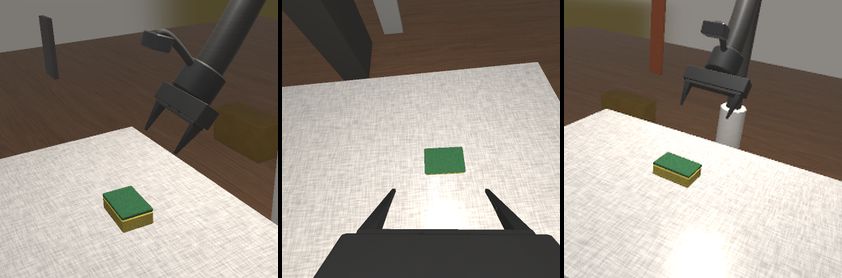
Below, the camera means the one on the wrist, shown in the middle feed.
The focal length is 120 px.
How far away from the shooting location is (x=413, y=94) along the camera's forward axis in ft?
1.238

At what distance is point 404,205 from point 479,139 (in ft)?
0.816

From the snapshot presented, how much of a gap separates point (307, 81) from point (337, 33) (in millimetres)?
743

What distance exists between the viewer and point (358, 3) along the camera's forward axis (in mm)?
1866

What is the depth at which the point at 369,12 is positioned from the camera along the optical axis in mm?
1764

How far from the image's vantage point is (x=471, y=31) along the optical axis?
143.0 cm

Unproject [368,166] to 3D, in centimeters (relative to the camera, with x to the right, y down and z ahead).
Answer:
(-13.1, 7.2, 30.9)

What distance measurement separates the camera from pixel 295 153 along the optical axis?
1.137 ft

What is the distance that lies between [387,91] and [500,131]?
360 millimetres

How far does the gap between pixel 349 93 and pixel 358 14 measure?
140.0cm

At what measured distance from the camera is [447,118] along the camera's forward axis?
0.335 m

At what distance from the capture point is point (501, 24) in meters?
1.424

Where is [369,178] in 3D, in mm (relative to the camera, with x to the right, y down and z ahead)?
(-123, 99, 298)

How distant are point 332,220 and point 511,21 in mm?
2427

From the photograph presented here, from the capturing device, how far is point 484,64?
121.9 centimetres

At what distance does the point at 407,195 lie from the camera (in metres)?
0.273

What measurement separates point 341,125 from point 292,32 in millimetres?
2383

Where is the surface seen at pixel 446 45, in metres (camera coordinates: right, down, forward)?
(0.306, -1.080, 1.379)
